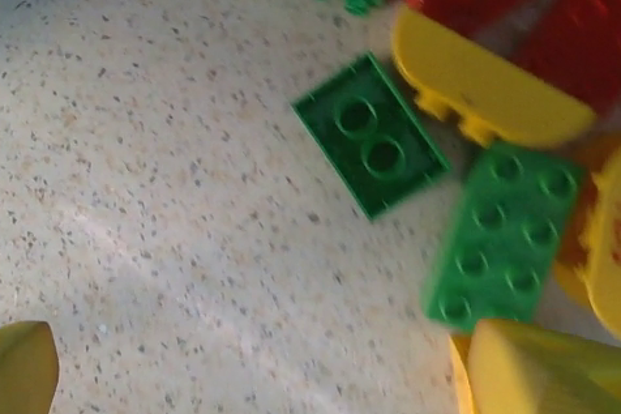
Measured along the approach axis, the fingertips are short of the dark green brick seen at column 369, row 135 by 0.09 meters.
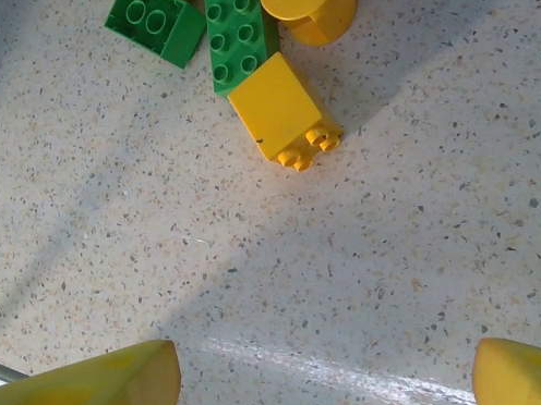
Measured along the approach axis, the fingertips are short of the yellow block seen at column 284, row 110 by 0.12 meters.
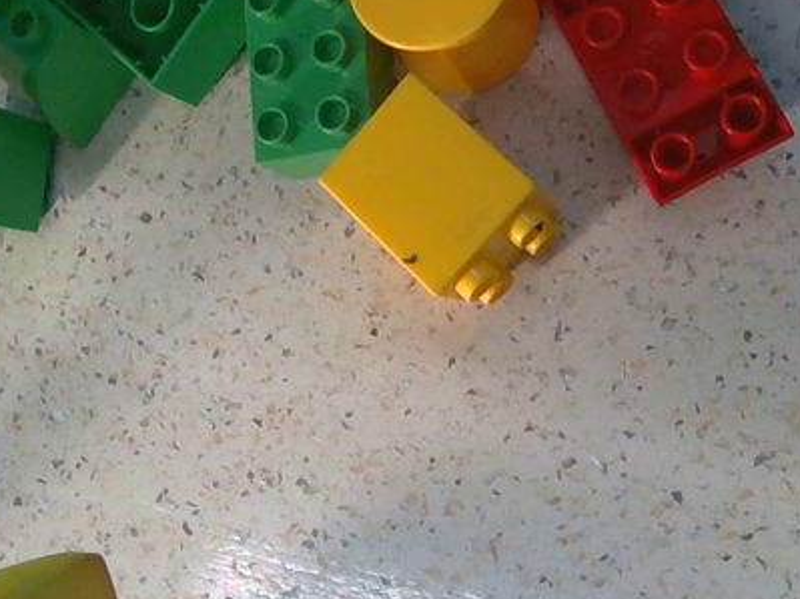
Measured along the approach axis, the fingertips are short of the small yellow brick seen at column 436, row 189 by 0.09 meters.
